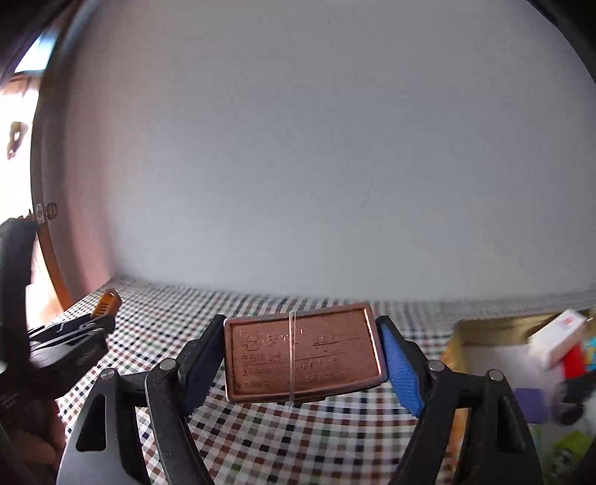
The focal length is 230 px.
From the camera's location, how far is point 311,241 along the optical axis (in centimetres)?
39.6

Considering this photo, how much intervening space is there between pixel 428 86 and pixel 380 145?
14.8cm

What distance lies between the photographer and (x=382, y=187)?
33.8cm

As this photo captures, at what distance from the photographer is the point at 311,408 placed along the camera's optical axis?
258 mm

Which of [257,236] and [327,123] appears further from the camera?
[257,236]

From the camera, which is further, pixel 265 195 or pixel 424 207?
pixel 265 195

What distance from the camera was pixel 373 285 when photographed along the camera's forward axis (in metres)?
0.401

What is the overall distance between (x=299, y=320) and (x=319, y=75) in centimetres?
37.6

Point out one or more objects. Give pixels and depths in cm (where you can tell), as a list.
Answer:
- open box (495, 335)
- copper tin (302, 354): 9.4 cm

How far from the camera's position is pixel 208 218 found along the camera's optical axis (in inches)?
16.65

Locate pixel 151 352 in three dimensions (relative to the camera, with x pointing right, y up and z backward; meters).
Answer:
(-0.277, -0.179, -0.336)

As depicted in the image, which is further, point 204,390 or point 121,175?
point 121,175

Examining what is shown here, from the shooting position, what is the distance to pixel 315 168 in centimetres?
35.0

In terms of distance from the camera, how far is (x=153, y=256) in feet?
1.624

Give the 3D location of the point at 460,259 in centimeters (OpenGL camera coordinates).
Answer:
(29.4, -0.6, -34.7)

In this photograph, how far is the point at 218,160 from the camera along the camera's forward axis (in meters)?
0.377

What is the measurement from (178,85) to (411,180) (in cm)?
49.4

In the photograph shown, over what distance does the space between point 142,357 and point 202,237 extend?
0.894 ft
